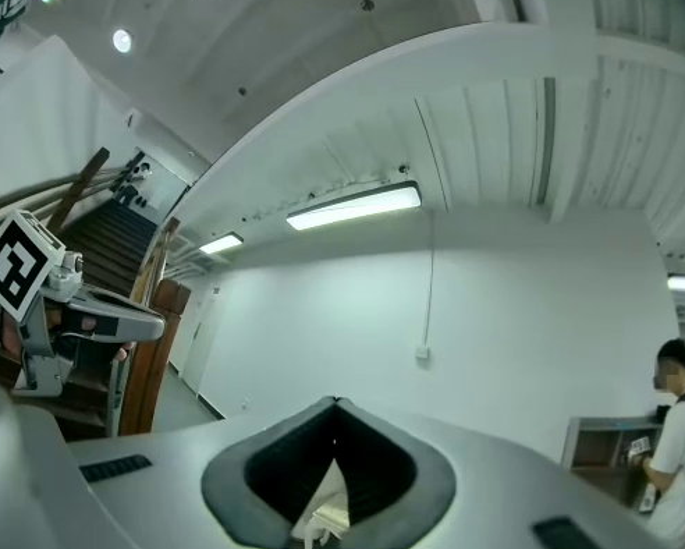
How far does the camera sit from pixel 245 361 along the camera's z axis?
2.223 m

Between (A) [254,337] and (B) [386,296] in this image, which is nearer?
(B) [386,296]

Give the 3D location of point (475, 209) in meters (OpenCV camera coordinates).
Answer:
(1.132, -0.572, 1.629)

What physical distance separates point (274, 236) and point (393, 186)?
203.8cm

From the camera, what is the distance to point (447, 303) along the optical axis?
1.411 metres

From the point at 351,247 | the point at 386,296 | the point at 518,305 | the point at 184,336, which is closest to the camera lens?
the point at 518,305

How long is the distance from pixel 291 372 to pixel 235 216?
213.0 cm

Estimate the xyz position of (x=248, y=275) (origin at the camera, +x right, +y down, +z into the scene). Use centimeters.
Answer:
(-144.9, -0.8, 308.0)

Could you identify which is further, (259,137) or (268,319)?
(268,319)

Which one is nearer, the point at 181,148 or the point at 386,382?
the point at 386,382

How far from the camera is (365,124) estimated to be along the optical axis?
1297 millimetres

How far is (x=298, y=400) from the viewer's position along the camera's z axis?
5.349ft

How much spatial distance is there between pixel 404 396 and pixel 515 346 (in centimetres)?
78.8

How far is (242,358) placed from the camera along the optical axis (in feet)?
7.460

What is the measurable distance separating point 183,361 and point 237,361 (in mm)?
2024

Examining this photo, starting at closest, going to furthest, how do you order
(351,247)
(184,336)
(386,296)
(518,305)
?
1. (518,305)
2. (386,296)
3. (351,247)
4. (184,336)

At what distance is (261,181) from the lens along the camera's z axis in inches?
77.41

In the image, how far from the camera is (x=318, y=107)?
1.116 metres

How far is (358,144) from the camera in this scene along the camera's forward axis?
1439 mm

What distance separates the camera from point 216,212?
8.596 ft

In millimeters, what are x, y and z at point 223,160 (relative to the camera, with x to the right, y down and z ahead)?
(-1018, -1013, 1593)

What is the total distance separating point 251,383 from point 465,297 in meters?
2.241

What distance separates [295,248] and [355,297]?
124.0 cm
